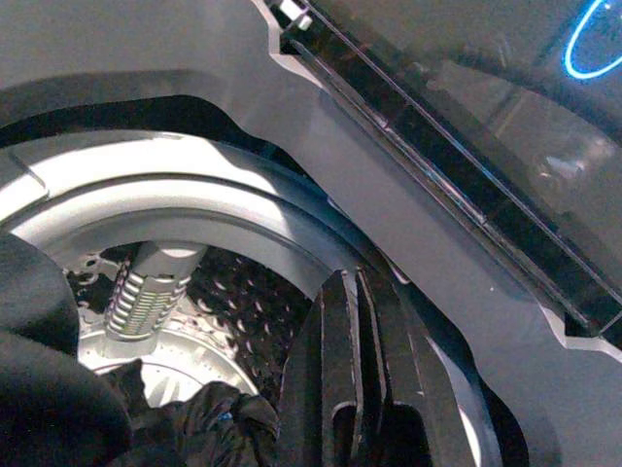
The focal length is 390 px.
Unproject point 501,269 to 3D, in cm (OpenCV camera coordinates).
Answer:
(12.4, 2.7, 25.2)

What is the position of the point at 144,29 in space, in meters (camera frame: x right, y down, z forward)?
(-0.095, -0.114, 0.224)

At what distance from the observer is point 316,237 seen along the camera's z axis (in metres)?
0.336

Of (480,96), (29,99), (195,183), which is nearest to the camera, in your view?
(29,99)

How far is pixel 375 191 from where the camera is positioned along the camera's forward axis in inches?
11.17

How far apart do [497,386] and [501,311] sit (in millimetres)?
61

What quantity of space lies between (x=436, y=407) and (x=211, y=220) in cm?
29.3

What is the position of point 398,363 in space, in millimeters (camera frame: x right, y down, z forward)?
(16, 25, 72)

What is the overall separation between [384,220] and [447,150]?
0.065m

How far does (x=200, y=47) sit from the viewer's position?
25.6 cm

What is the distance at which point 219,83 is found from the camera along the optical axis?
281 mm

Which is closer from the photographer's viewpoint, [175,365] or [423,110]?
[423,110]

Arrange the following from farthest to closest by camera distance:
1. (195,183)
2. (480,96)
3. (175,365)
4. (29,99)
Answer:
(175,365)
(195,183)
(480,96)
(29,99)

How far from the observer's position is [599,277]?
0.240 metres

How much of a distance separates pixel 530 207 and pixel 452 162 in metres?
0.057

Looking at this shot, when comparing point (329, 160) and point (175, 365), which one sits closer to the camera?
point (329, 160)

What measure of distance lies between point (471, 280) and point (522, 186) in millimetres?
70

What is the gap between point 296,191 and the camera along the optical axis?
12.94 inches

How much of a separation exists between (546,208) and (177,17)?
0.850 feet

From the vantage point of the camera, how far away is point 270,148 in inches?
12.89

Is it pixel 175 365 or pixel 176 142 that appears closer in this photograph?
pixel 176 142

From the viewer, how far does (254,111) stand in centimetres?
29.9

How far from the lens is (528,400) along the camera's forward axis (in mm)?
264
